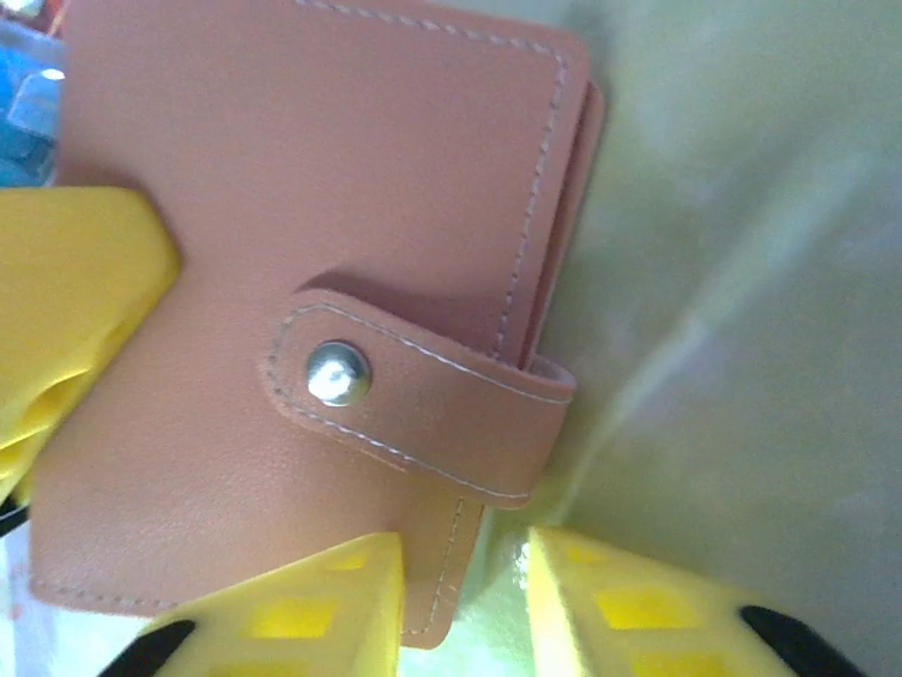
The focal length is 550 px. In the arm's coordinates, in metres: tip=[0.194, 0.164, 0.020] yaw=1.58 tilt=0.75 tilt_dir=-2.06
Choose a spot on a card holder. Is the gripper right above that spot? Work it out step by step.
Card holder: pixel (282, 184)
Going straight down, the gripper lands at: (465, 554)
Error right in the image ≈ -0.018 m
Error up in the image ≈ 0.061 m
Image right, in the arm's axes = (cos(yaw), sin(yaw)) = (cos(1.58), sin(1.58)) = (-0.009, 1.000)
Image up, in the arm's axes = (-sin(yaw), cos(yaw)) = (-1.000, -0.009)
Move = error right × image right + error up × image up = -0.018 × (-0.009, 1.000) + 0.061 × (-1.000, -0.009) = (-0.061, -0.019) m
Target = tip + move = (0.194, 0.164) + (-0.061, -0.019) = (0.133, 0.145) m
Length of the move = √((-0.061)² + (-0.019)²) = 0.064 m
Lined up (within 0.02 m)? 0.064 ≥ 0.02, so no
